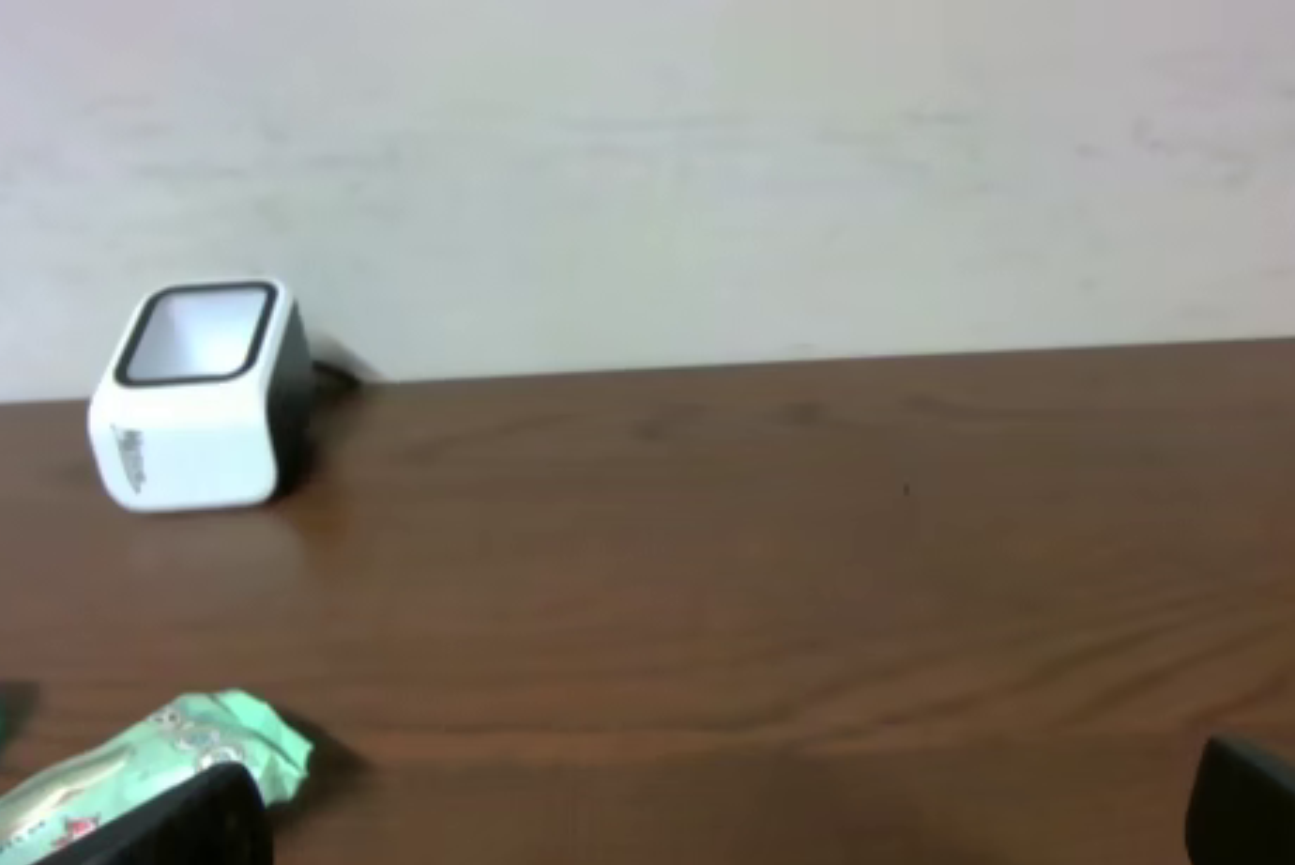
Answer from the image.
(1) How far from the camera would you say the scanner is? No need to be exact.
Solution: 44 centimeters
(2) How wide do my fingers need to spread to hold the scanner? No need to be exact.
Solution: 11 centimeters
